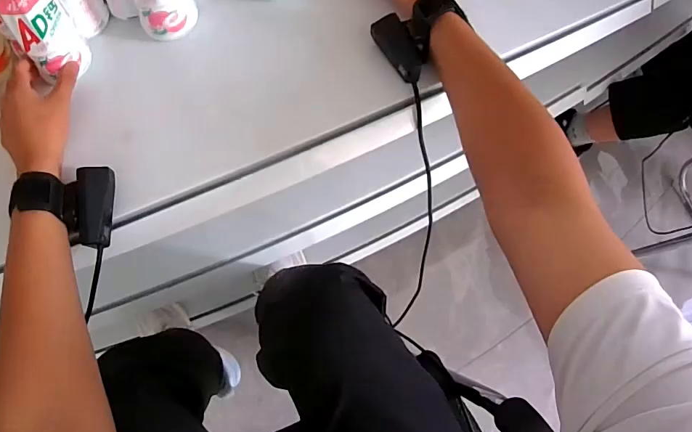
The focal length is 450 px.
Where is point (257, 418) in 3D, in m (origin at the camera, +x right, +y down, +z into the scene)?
(-0.185, 0.488, 0.975)

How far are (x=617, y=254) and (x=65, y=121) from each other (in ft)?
1.536

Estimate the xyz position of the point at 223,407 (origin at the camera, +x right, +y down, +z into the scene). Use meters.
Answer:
(-0.266, 0.467, 0.971)

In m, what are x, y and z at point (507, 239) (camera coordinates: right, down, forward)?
(0.118, 0.020, 0.311)

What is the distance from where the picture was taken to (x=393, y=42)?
16.71 inches

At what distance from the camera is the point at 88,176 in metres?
0.336

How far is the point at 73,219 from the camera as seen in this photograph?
0.327 metres

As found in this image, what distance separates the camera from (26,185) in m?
0.300

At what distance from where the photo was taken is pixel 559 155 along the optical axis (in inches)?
11.52

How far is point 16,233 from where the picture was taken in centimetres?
28.8

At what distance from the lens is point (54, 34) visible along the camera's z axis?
0.346m

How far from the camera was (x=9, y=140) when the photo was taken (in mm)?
345

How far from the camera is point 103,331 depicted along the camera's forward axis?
1.976 ft
